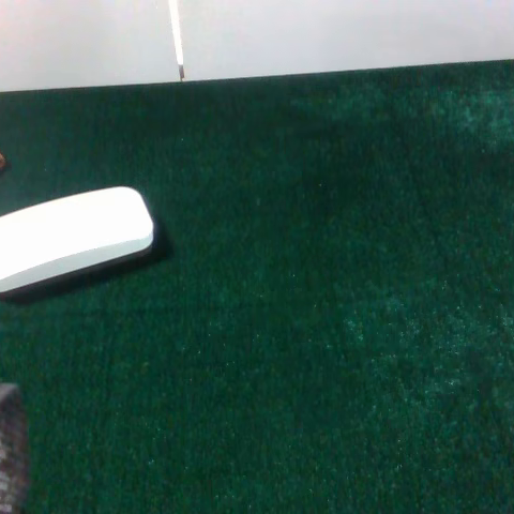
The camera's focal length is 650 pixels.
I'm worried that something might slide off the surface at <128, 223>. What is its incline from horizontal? approximately 7 degrees
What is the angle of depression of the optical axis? approximately 48 degrees
